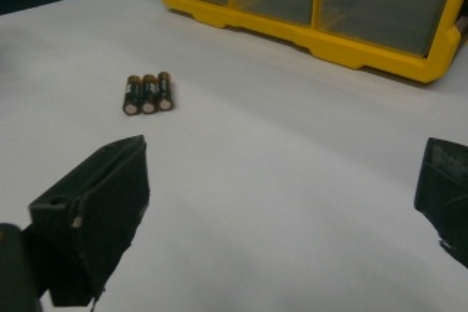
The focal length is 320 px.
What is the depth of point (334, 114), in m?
0.278
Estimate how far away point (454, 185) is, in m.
0.077
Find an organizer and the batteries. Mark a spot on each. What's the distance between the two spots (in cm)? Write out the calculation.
Organizer: at (350, 10), depth ≈ 31.0 cm
Batteries: at (146, 93), depth ≈ 28.7 cm
Difference across the image ≈ 20.8 cm
Depth difference = 31.0 - 28.7 = 2.3 cm
Distance = sqrt(difference across the image^2 + depth difference^2) = sqrt(20.8^2 + 2.3^2) = 20.9 cm
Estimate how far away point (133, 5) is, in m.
0.516
